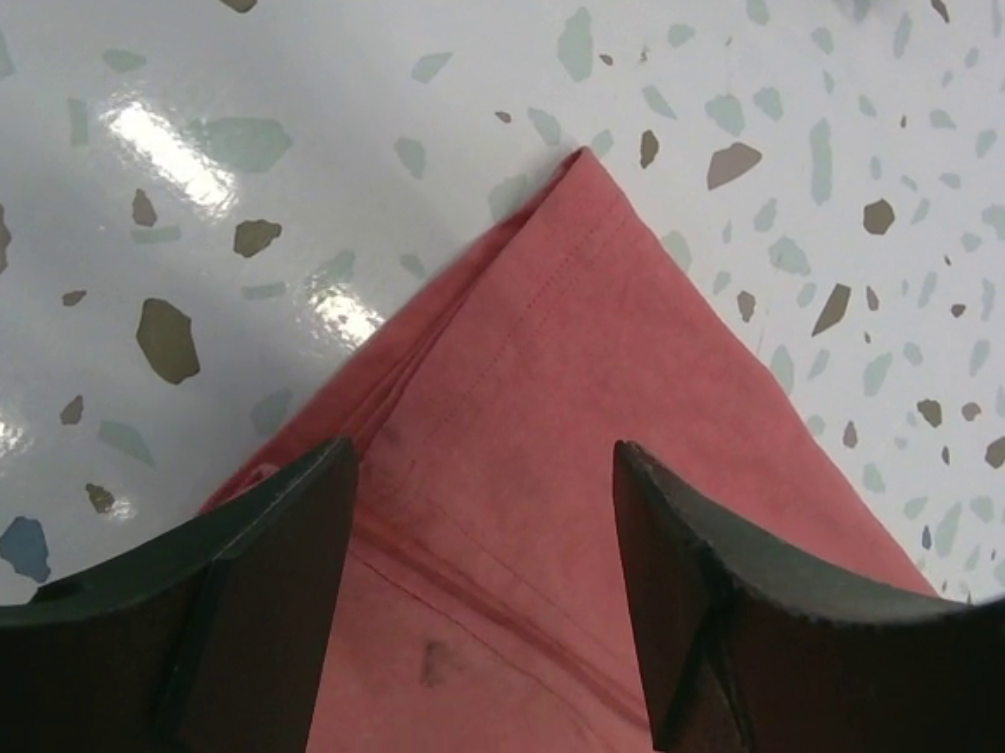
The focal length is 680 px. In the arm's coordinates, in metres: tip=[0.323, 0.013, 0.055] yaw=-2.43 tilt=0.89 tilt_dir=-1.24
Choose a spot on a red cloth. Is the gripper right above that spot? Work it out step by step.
Red cloth: at (563, 342)
Where the gripper would land: (423, 426)
Offset right in the image: about 0.044 m
Offset up in the image: about 0.023 m
Image right, in the arm's axes = (cos(yaw), sin(yaw)) = (cos(-2.43), sin(-2.43)) = (-0.757, -0.653)
Image up, in the arm's axes = (-sin(yaw), cos(yaw)) = (0.653, -0.757)
Move = offset right * image right + offset up * image up = 0.044 * (-0.757, -0.653) + 0.023 * (0.653, -0.757) = (-0.018, -0.046) m
New position = tip + move = (0.323, 0.013) + (-0.018, -0.046) = (0.305, -0.033) m
Length of the move = sqrt((-0.018)^2 + (-0.046)^2) = 0.049 m
Lined up (within 0.02 m)? 0.049 >= 0.02, so no
